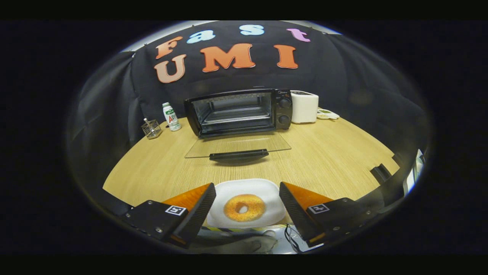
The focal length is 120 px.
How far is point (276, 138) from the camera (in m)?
0.42
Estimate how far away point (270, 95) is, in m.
0.37
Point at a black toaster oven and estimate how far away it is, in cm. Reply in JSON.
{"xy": [238, 111], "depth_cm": 51.6}
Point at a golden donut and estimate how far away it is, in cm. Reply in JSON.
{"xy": [244, 207], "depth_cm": 21.5}
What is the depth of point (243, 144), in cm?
40.6
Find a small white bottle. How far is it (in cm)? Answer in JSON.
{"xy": [171, 116], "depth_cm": 53.8}
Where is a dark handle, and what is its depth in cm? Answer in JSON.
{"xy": [238, 155], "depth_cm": 30.1}
